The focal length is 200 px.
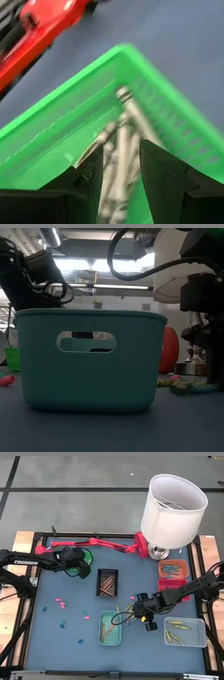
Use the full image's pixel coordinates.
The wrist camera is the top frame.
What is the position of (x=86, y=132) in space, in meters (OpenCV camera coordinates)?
(-0.023, 0.018, 0.175)

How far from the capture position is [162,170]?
0.234ft

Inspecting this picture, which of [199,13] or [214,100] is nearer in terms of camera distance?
[214,100]

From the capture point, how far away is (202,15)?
8.12 inches

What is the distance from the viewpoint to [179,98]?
0.398ft

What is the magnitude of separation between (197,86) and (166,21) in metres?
0.077

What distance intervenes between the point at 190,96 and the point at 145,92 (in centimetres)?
5.8

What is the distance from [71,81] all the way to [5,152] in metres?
0.068

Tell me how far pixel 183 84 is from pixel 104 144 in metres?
0.089

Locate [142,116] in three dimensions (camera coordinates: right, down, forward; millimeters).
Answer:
(23, 4, 158)

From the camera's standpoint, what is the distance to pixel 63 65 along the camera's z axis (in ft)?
0.671

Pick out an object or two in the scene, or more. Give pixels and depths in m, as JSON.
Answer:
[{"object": "green tray", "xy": [52, 124], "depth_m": 0.147}]

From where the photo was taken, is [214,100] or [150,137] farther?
[214,100]

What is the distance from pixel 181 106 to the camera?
0.120m

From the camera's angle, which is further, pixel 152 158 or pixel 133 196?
pixel 133 196

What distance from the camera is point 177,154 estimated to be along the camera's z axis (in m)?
0.156

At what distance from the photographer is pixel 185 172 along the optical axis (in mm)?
69

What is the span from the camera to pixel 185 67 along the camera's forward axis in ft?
0.623
